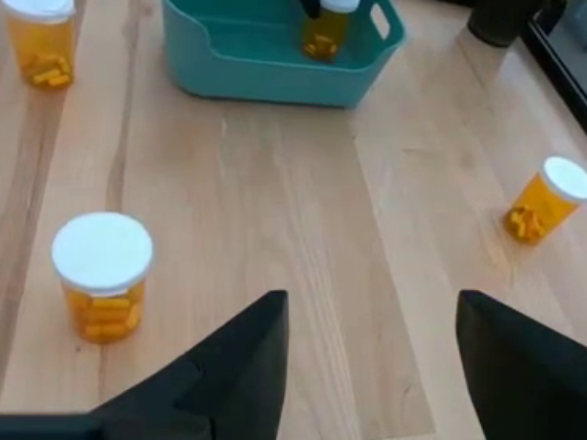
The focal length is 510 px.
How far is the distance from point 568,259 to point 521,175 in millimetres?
97

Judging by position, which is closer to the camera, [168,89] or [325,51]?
[168,89]

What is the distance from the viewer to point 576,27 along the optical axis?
2.88 meters

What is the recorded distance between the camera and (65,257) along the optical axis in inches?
9.49

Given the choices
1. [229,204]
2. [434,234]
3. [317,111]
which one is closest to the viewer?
[229,204]

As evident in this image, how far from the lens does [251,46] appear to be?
496mm

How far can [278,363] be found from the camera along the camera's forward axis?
9.2 centimetres

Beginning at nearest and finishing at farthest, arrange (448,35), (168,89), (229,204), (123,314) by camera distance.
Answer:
(123,314) → (229,204) → (168,89) → (448,35)

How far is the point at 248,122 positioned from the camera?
0.43 metres

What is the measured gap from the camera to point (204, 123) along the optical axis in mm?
415

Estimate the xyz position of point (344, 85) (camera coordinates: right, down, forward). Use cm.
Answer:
(4.5, -11.6, 44.0)

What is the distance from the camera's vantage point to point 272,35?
20.26 inches

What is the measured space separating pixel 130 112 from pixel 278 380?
1.153ft

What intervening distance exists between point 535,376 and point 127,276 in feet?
0.67

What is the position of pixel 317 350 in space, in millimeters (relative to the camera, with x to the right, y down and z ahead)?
(15, 80, 314)

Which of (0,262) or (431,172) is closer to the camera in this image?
(0,262)

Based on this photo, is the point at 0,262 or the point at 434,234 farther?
the point at 434,234

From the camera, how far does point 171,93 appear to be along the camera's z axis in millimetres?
428

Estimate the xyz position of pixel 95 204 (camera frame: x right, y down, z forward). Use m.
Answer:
(-0.129, -0.010, 0.342)

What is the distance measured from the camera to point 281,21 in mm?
517

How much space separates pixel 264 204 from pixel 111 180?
0.11 m

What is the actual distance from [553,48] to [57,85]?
1.903 ft

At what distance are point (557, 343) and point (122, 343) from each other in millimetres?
257
